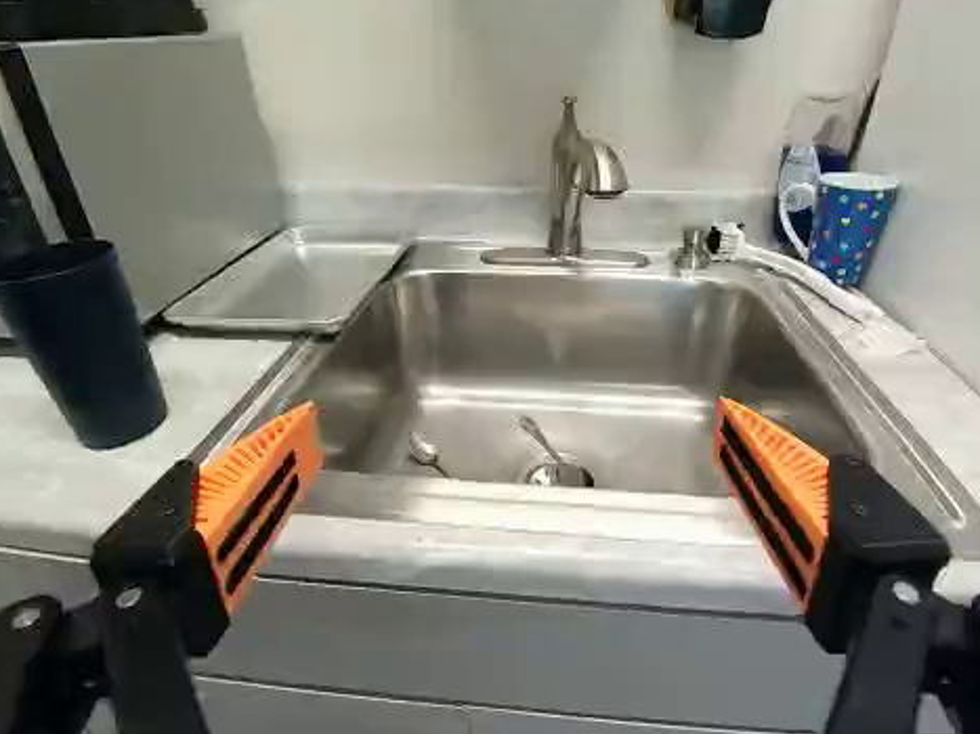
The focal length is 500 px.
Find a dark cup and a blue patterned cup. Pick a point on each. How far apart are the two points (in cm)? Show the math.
Dark cup: at (61, 296), depth: about 37.0 cm
Blue patterned cup: at (855, 202), depth: about 62.6 cm
Gap across the image: about 77.8 cm
Depth gap = 62.6 - 37.0 = 25.6 cm
Total distance = sqrt(gap across the image^2 + depth gap^2) = sqrt(77.8^2 + 25.6^2) = 81.9 cm
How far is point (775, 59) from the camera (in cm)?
72.5
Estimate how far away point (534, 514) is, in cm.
37.1
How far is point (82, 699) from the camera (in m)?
0.104
